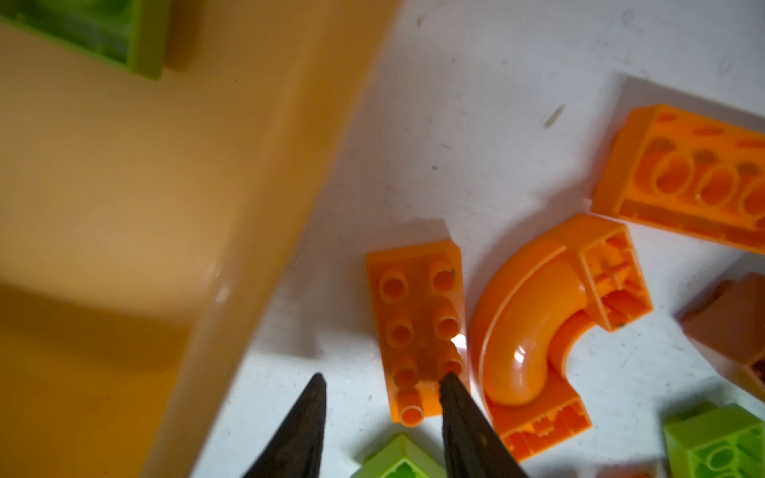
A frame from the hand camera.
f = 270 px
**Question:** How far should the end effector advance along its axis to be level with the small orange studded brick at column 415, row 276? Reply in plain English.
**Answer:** The axial distance from the jaws to the small orange studded brick at column 415, row 276 is 14 mm.

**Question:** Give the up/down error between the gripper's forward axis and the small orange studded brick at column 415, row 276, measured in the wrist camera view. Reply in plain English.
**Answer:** In the wrist view, the vertical jog that puts the tool tip in line with the small orange studded brick at column 415, row 276 is 34 mm up.

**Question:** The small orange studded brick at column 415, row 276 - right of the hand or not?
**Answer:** Yes

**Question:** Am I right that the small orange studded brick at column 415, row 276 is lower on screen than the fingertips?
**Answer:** No.

